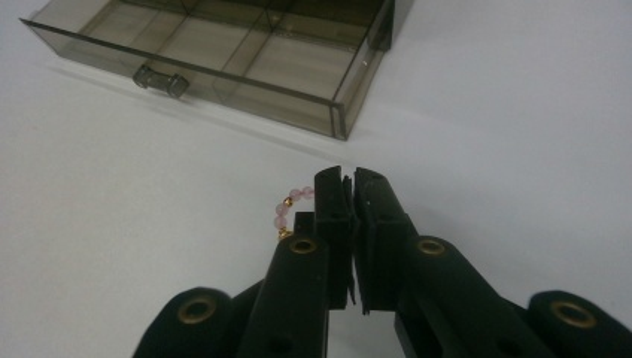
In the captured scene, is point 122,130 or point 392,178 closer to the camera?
point 392,178

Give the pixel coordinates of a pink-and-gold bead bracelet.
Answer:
[283,211]

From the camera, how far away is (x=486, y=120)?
6.78 inches

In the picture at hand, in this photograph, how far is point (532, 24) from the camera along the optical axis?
20.0 centimetres

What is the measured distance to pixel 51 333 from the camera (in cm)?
14.6

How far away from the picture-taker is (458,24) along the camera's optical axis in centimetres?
20.8

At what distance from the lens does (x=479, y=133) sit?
169 mm

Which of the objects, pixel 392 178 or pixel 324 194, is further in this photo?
pixel 392 178

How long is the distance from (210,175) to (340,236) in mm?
117

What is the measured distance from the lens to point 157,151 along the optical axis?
0.188m

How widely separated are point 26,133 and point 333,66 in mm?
201

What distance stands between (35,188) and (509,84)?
27.7 centimetres

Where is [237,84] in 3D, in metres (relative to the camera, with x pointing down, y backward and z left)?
(-0.049, -0.169, 0.041)

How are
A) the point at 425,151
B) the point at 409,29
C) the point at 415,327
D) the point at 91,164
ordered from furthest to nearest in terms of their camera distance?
1. the point at 409,29
2. the point at 91,164
3. the point at 425,151
4. the point at 415,327

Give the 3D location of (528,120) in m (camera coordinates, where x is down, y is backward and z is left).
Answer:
(-0.031, -0.169, -0.112)

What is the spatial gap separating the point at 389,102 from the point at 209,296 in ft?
0.506

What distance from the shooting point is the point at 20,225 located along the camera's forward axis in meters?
0.174

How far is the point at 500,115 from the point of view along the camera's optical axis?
0.173 m
